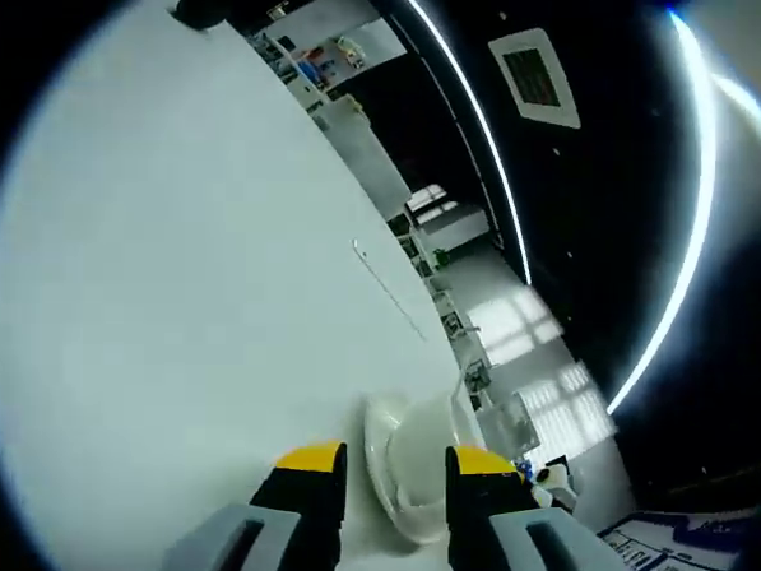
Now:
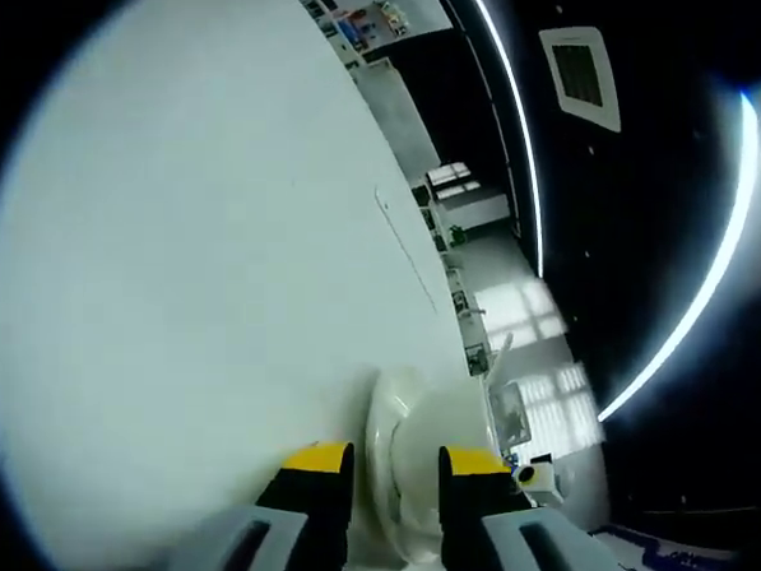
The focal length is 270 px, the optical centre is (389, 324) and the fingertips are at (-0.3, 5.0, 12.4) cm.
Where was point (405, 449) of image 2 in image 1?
[399, 456]
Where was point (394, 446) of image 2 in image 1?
[389, 455]
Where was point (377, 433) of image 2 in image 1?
[373, 447]
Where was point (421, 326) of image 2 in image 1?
[410, 356]
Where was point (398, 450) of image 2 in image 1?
[392, 457]
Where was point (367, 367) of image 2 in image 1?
[359, 392]
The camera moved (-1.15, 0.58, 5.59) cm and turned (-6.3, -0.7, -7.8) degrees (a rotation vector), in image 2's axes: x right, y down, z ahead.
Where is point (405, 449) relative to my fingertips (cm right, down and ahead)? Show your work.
Same point in image 1: (399, 456)
Lens distortion: too large to triangulate
Estimated depth ≈ 13.3 cm
Right of the camera ≈ 0.9 cm
Down from the camera ≈ 6.6 cm
Offset = (right, down, depth) - fingertips = (0.9, 6.6, 13.3) - (-0.3, 5.0, 12.4) = (1.2, 1.6, 0.9) cm
Would the fingertips close on that exact spot? maybe
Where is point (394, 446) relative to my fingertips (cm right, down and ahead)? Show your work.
Same point in image 1: (389, 455)
Lens distortion: too large to triangulate
Estimated depth ≈ 13.8 cm
Right of the camera ≈ 0.3 cm
Down from the camera ≈ 6.7 cm
Offset = (right, down, depth) - fingertips = (0.3, 6.7, 13.8) - (-0.3, 5.0, 12.4) = (0.6, 1.7, 1.4) cm
Would the fingertips close on that exact spot? maybe
